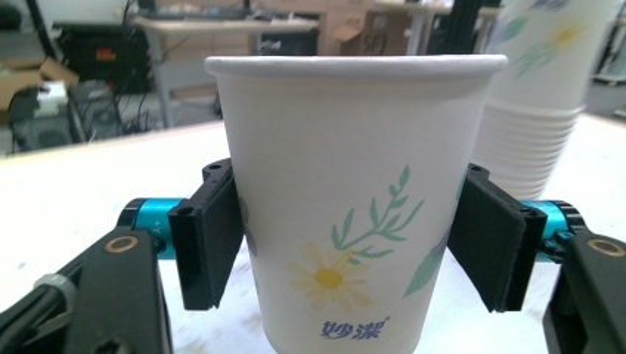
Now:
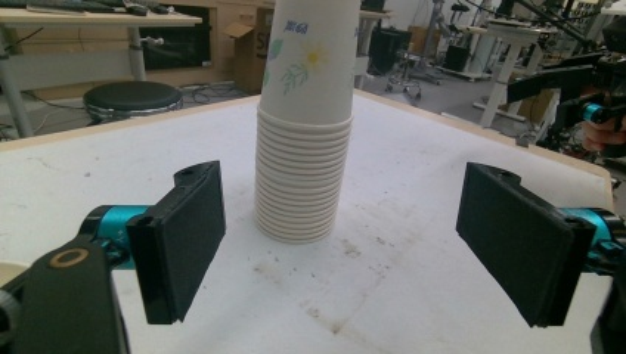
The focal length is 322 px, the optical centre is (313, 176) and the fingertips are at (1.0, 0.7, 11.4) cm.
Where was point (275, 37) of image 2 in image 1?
[514, 17]
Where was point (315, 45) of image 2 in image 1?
[572, 20]
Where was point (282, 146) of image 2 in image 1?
[506, 135]
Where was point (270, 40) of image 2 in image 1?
[505, 20]
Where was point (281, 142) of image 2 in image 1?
[506, 130]
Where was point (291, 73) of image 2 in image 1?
[532, 54]
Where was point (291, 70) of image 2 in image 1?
[532, 50]
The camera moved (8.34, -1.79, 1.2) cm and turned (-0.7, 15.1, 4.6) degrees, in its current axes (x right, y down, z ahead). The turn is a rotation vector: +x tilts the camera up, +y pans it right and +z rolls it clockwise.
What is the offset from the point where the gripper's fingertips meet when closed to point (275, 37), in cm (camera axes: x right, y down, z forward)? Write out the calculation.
Same point in image 1: (514, 17)
Lens distortion: small
Without the rotation = (514, 17) rotated by (0.7, -15.1, -4.6) degrees = (400, 19)
Shift in x = 400 - 275 = 125 px
Pixels from centre = 400 - 313 = 87 px
Depth = (focal length * move right - pixels from centre * move ahead) / shift = (322 * 8.34 - 87 * 1.2) / 125 = (2685.48 - 104.4) / 125 = 2581.08 / 125 = 20.6 cm
Right of the camera = (x - centre x) * depth / focal length = (275 - 313) * 20.6 / 322 = -2.4 cm
Down from the camera = (y - centre y) * depth / focal length = (37 - 176) * 20.6 / 322 = -8.9 cm
From the fingertips = (right, down, depth) - fingertips = (-2.4, -8.9, 20.6) - (1.0, 0.7, 11.4) = (-3.4, -9.6, 9.2) cm
Between the fingers? no
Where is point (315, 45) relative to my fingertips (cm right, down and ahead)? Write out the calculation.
Same point in image 1: (572, 20)
Lens distortion: small
Without the rotation = (572, 20) rotated by (0.7, -15.1, -4.6) degrees = (445, 24)
Shift in x = 445 - 315 = 130 px
Pixels from centre = 445 - 313 = 132 px
Depth = (focal length * move right - pixels from centre * move ahead) / shift = (322 * 8.34 - 132 * 1.2) / 130 = (2685.48 - 158.4) / 130 = 2527.08 / 130 = 19.4 cm
Right of the camera = (x - centre x) * depth / focal length = (315 - 313) * 19.4 / 322 = 0.1 cm
Down from the camera = (y - centre y) * depth / focal length = (45 - 176) * 19.4 / 322 = -7.9 cm
From the fingertips = (right, down, depth) - fingertips = (0.1, -7.9, 19.4) - (1.0, 0.7, 11.4) = (-0.9, -8.6, 8.0) cm
Between the fingers? no
